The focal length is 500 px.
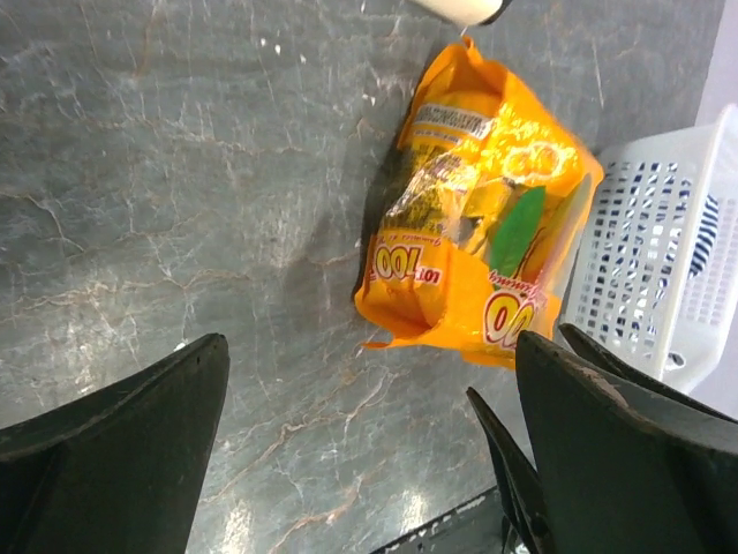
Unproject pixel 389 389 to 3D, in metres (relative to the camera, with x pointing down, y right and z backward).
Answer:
(0.072, 0.013, -0.318)

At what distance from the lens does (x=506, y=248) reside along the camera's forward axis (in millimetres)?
262

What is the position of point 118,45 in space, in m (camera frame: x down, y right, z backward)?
(-0.078, -0.085, -0.169)

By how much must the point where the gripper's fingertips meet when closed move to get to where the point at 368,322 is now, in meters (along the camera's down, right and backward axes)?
(0.007, 0.000, -0.141)

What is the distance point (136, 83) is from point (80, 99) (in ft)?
0.07

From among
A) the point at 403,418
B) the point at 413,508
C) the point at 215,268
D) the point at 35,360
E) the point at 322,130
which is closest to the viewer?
the point at 35,360

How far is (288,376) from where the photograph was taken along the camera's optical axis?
0.839 ft

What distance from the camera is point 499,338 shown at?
259mm

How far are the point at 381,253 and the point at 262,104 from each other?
0.299ft

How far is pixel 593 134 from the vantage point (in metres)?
0.46

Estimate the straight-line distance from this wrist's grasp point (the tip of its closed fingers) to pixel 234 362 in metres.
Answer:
0.10

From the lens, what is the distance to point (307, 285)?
0.25m

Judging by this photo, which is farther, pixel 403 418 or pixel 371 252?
pixel 403 418

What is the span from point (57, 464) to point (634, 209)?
1.494ft

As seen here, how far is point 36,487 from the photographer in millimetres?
65

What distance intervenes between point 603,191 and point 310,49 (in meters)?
0.34

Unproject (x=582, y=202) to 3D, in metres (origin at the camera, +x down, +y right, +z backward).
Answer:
(-0.043, 0.124, -0.286)

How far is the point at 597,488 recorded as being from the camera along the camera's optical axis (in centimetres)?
9.2

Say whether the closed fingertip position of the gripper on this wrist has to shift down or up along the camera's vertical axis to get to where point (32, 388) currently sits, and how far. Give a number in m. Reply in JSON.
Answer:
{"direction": "down", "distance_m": 0.020}

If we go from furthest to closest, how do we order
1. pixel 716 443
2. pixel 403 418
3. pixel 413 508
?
pixel 413 508, pixel 403 418, pixel 716 443

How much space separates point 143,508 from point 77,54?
0.14 m

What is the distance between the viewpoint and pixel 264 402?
0.25 meters

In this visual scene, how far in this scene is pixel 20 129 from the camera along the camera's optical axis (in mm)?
155

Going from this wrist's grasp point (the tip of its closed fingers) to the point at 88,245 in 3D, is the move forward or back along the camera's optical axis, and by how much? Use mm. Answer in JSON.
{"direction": "forward", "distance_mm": 27}

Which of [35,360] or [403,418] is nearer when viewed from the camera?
[35,360]

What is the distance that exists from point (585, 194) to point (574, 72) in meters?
0.18

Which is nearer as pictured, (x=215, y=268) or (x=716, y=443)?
(x=716, y=443)
